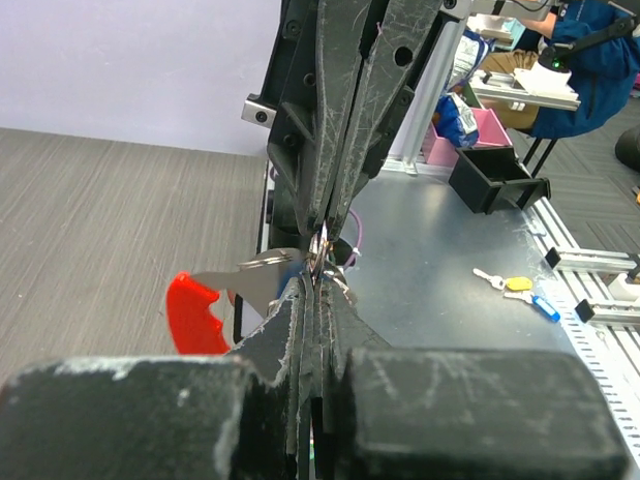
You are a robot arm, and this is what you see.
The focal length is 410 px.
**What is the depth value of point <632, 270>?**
About 70.0 cm

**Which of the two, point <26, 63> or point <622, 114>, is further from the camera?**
Point <622, 114>

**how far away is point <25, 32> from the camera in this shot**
About 67.0 cm

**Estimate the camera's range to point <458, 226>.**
About 74.1 cm

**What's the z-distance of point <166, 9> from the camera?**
About 65.6 cm

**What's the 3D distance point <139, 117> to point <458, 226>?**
About 63.9 cm

